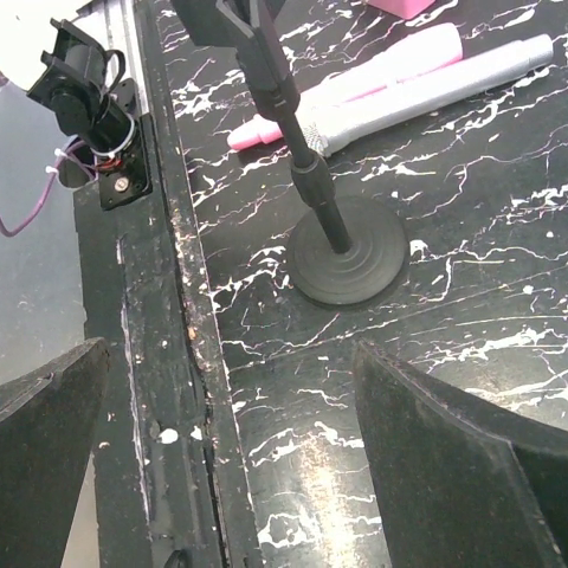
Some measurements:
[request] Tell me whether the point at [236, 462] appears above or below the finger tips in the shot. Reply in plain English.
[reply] In the shot, the point at [236, 462] is below the finger tips.
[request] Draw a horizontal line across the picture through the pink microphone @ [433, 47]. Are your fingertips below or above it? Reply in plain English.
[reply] In the picture, the fingertips are below the pink microphone @ [433, 47].
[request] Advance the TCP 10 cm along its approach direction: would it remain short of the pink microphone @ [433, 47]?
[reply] Yes
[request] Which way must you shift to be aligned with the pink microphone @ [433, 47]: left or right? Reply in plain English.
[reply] Aligning the TCP with the pink microphone @ [433, 47] requires a shift to the right.
